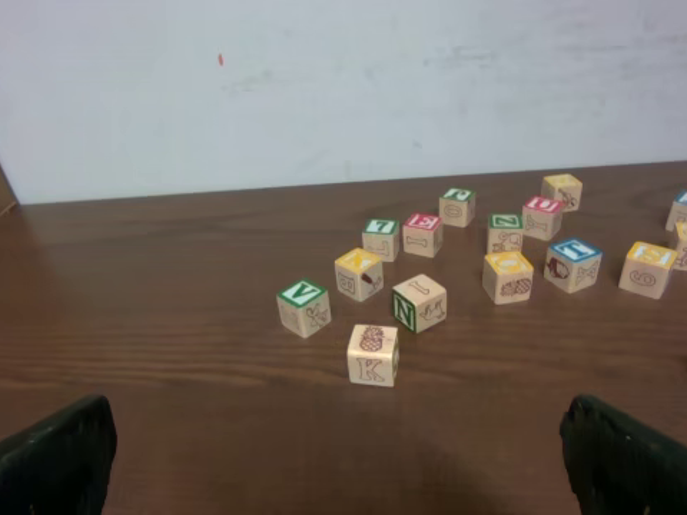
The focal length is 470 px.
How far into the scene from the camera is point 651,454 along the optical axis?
7.1cm

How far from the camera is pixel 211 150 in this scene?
2.025 ft

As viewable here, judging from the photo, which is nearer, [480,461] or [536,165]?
[480,461]

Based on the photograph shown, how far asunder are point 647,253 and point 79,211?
2.173ft

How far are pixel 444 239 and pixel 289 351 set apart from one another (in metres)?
0.206

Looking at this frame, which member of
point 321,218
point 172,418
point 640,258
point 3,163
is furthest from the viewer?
point 3,163

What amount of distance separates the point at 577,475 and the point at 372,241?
351 mm

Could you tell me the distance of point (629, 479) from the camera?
0.076 m

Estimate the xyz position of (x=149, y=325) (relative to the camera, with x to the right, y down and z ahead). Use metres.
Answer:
(-0.168, 0.059, 0.398)

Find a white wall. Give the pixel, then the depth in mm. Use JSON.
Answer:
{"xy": [372, 86], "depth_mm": 560}

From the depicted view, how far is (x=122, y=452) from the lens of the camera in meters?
0.288

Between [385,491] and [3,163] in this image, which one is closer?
[385,491]

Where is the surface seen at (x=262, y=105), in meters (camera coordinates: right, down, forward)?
(-0.102, -0.191, 0.580)

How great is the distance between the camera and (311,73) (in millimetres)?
557

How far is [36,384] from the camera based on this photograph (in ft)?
1.144

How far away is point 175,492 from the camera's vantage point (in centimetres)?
26.3

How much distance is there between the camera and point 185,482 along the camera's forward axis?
0.877ft

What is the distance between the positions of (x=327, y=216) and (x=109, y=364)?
27.7cm
